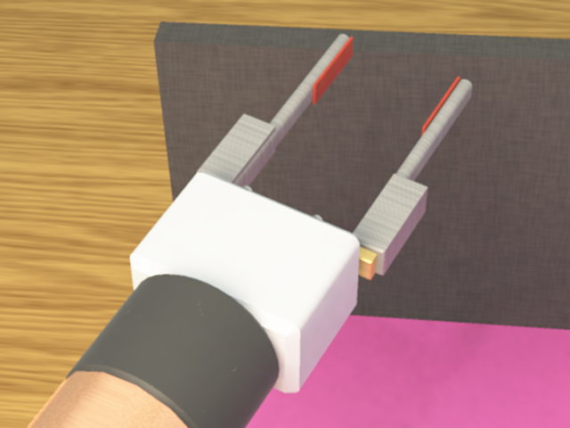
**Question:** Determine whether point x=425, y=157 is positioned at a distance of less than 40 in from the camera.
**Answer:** yes

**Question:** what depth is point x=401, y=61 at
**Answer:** 33.4 in

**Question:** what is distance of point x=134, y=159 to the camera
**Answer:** 83.1 in

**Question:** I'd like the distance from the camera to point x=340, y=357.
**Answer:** 37.7 in

